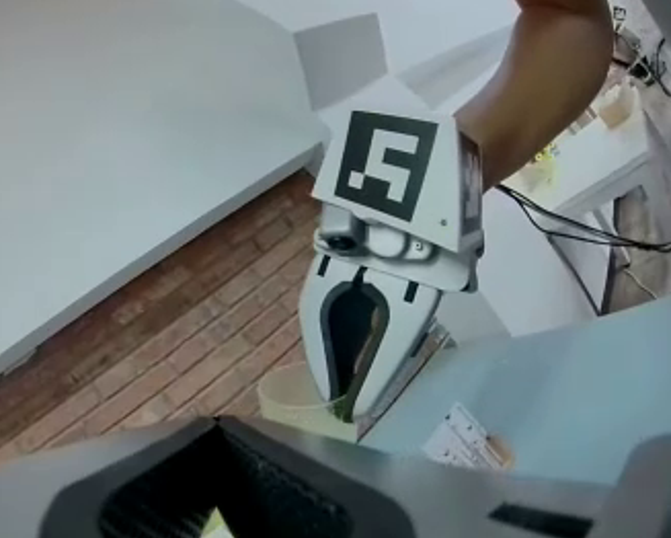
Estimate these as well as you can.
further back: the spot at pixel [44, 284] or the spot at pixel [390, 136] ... spot at pixel [44, 284]
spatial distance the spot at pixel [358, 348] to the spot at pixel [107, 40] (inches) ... 46.6
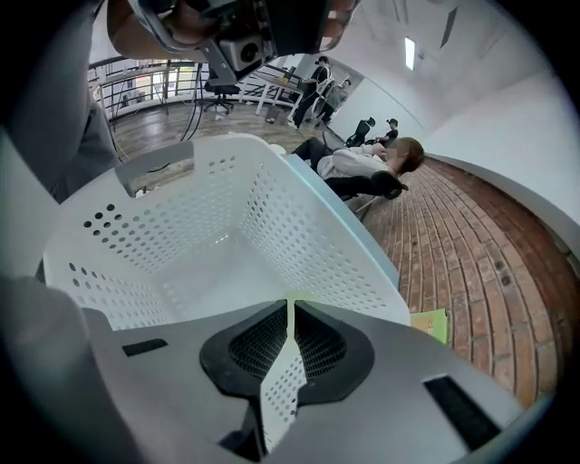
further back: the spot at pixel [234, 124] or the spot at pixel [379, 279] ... spot at pixel [234, 124]
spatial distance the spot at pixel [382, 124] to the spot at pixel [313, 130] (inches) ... 71.8
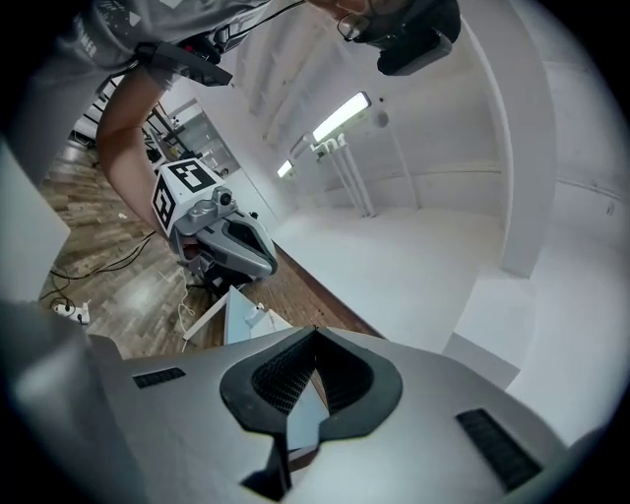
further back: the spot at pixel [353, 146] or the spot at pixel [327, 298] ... spot at pixel [353, 146]
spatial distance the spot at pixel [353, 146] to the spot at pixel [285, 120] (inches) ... 86.7
